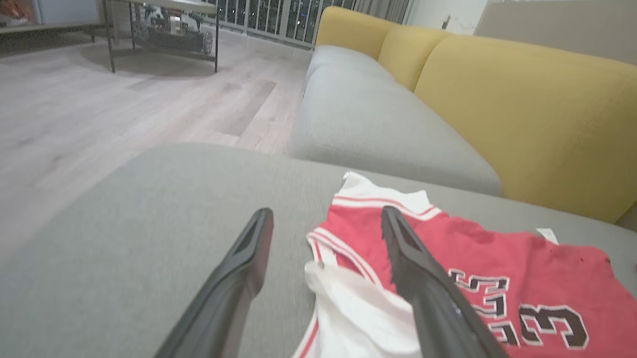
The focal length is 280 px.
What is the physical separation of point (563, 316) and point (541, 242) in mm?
109

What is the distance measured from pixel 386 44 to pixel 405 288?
8.105 ft

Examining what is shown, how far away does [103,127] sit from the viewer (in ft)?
3.664

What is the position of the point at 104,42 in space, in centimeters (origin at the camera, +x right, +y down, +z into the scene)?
(-166.8, -106.4, 207.0)

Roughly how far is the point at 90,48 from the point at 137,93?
92.6 cm

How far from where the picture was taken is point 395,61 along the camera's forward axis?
1.888 meters

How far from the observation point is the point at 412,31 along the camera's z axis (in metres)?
1.724

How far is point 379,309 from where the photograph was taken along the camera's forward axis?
9.07 inches

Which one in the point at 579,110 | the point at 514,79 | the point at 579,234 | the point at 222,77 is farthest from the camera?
the point at 222,77

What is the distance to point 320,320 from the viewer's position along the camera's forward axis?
0.220 meters

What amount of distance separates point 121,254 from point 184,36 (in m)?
2.565

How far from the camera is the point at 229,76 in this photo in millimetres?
2051

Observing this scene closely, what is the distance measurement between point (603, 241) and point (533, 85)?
0.478 meters

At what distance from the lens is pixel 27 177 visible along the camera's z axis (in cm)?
82.1

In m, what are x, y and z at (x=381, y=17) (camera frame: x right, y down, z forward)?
(0.738, -1.900, 3.144)

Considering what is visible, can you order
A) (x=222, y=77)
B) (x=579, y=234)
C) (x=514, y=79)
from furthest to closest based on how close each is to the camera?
(x=222, y=77)
(x=514, y=79)
(x=579, y=234)

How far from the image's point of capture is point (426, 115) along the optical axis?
962 millimetres

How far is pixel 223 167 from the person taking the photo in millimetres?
405

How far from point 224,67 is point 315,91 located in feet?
5.239

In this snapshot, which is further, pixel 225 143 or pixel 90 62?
pixel 90 62

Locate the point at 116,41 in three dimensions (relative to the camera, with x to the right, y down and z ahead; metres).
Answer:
(-1.601, -1.088, 2.115)

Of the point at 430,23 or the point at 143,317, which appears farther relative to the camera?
the point at 430,23

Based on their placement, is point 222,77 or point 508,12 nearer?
point 508,12
